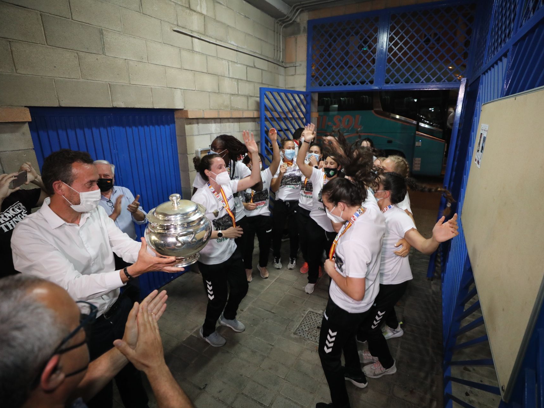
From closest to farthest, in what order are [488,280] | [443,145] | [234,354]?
[488,280] < [234,354] < [443,145]

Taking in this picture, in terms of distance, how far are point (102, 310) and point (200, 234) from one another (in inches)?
33.8

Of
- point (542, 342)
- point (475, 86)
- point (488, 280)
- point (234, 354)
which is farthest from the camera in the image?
point (475, 86)

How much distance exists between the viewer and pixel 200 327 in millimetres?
3149

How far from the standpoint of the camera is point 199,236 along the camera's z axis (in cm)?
169

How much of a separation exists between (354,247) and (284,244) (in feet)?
12.0

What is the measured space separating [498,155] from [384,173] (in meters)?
0.95

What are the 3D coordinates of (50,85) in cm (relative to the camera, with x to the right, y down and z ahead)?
(-197, -105, 250)

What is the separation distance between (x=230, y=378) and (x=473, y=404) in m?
2.06

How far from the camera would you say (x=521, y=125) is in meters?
1.28

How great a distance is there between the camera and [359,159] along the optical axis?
7.76ft

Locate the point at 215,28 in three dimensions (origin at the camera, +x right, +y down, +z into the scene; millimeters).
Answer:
(-854, -2663, 4211)

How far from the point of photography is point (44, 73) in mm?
2450

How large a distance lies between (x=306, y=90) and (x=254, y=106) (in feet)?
4.96

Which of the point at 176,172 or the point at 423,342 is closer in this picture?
the point at 423,342

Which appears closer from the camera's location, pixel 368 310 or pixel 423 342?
pixel 368 310

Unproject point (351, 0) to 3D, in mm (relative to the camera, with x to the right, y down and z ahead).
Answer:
(1568, -3972, 5344)

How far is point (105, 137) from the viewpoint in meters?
3.11

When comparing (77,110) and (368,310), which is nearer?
(368,310)

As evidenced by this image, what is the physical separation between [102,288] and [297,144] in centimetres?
382

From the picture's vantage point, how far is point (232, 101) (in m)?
4.75

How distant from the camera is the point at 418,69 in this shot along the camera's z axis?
604 cm

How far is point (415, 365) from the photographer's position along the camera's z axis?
2593mm
